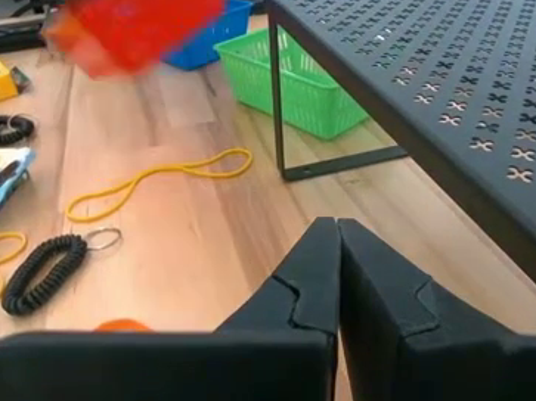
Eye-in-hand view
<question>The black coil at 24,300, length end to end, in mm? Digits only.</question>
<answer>58</answer>
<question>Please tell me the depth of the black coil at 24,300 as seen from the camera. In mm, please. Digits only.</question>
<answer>264</answer>
